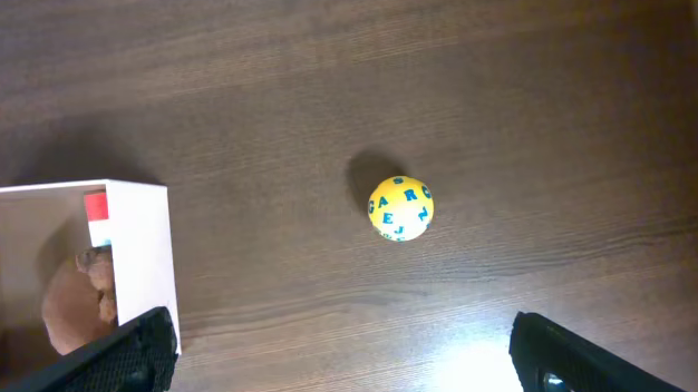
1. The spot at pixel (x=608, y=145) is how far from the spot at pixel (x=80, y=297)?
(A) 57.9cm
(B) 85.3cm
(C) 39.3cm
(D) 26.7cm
A
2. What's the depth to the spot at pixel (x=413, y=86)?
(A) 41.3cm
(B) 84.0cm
A
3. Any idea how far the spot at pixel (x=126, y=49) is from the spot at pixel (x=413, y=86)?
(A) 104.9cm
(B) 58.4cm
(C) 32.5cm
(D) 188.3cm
C
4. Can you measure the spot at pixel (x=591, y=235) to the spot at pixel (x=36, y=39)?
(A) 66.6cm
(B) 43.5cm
A
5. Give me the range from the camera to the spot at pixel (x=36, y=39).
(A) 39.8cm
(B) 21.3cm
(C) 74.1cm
A
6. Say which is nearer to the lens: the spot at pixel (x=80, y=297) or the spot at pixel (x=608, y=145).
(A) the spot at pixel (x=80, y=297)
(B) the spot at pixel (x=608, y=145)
A
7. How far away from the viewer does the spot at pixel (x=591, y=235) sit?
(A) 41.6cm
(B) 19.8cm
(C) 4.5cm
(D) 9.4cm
A
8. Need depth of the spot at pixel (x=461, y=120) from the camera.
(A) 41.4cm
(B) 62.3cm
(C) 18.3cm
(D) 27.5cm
A
